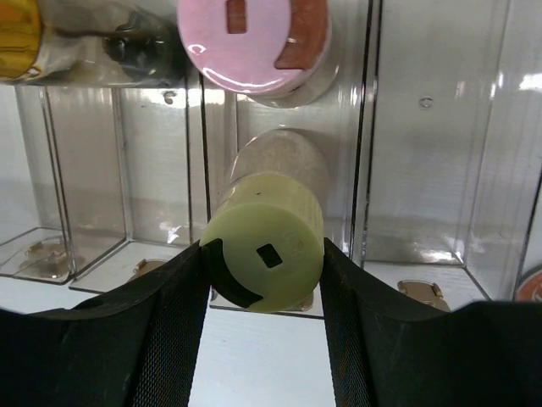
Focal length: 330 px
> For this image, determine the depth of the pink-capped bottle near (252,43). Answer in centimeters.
Depth: 9.8 cm.
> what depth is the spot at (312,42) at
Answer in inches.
3.9 in.
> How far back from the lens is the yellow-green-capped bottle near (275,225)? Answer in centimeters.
11.7 cm.
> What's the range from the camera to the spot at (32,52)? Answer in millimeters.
It's roughly 103 mm from the lens.
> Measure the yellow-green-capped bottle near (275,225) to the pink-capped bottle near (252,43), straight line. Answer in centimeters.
Roughly 5.9 cm.
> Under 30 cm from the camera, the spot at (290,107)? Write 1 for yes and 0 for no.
1
